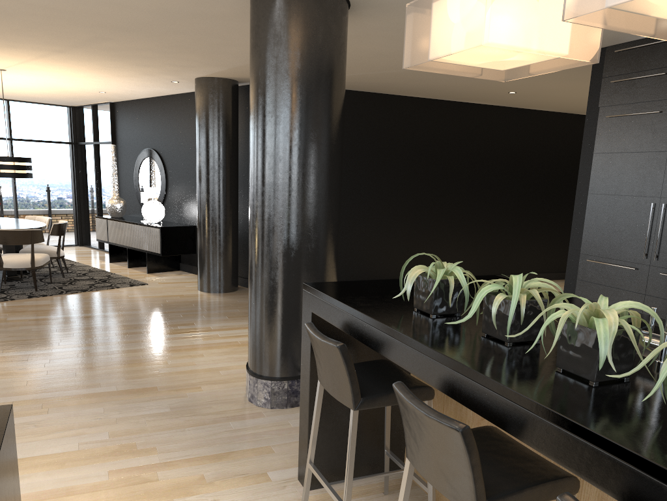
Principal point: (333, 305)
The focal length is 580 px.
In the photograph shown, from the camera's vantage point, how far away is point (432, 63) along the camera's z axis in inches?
98.3

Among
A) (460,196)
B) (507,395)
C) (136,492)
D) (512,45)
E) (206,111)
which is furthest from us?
(460,196)

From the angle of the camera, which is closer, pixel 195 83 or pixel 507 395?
pixel 507 395

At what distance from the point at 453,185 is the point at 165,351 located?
5.33 m

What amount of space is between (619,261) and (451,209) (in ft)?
13.7

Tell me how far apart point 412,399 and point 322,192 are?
2.40 metres

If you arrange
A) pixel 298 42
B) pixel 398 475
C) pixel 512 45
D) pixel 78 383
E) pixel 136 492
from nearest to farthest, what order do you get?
1. pixel 512 45
2. pixel 136 492
3. pixel 398 475
4. pixel 298 42
5. pixel 78 383

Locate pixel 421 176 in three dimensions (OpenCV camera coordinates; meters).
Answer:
(1.29, -1.90, 8.45)

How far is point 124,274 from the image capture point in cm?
881

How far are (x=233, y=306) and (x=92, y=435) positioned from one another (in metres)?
3.59

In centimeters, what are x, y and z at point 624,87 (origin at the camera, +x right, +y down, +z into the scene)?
(236, -177, 466)

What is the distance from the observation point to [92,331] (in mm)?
5719

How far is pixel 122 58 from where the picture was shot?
616cm

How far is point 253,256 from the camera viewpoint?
3859 millimetres

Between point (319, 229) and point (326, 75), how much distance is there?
3.23 ft

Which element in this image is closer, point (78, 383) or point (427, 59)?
point (427, 59)

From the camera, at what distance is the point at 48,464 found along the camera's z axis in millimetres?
3128

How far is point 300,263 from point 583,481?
2296 mm

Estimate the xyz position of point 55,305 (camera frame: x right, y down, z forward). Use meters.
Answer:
(-3.25, 0.00, 6.70)

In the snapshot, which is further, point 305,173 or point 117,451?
point 305,173

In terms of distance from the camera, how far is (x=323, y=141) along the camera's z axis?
3.76m

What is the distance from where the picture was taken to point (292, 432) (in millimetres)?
3640

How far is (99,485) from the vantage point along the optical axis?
9.67 ft
